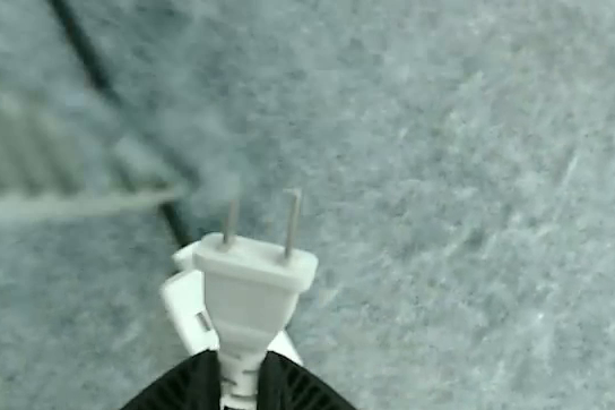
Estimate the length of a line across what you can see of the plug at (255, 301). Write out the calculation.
Real size ≈ 2.4 cm
Edge pixels: (206, 312), (303, 292)
Apparent size = √((303 - 206)² + (312 - 292)²) = 99 px
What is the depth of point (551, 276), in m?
0.19
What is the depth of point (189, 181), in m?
0.18
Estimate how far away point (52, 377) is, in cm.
17.7
